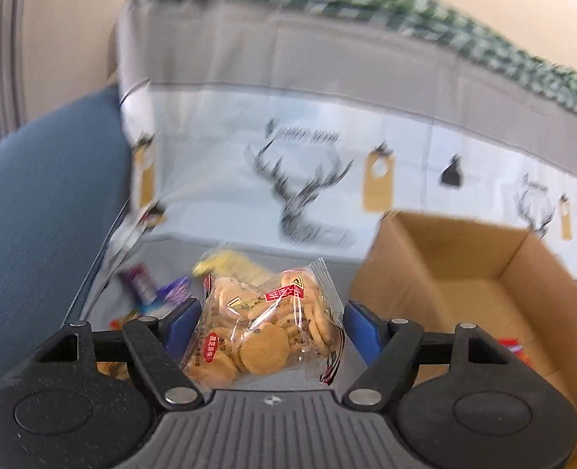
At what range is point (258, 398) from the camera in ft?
0.195

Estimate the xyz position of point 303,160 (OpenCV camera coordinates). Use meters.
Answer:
(0.027, -0.128, 0.538)

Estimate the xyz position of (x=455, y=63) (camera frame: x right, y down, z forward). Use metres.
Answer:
(0.357, -0.358, 0.520)

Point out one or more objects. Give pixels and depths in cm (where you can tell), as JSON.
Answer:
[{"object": "red-wrapped snack", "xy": [515, 348]}, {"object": "open cardboard box", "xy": [473, 285], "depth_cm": 42.1}, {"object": "cookie packet", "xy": [267, 327], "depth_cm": 12.5}]

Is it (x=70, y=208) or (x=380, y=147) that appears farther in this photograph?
(x=380, y=147)

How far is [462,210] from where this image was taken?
0.584m

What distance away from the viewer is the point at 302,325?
0.414ft

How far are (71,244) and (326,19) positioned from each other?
53.1 centimetres

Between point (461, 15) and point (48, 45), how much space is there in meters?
1.088

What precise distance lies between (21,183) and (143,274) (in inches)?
7.23

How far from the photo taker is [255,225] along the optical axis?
494 millimetres

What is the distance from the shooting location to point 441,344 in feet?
0.286

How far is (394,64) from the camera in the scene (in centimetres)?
51.0

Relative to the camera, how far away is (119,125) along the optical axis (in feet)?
1.284

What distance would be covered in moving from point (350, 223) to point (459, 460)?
1.681ft

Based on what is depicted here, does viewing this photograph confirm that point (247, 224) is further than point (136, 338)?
Yes

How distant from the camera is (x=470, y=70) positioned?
0.529 metres

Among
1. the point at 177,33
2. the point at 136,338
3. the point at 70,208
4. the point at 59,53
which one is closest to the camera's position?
the point at 136,338
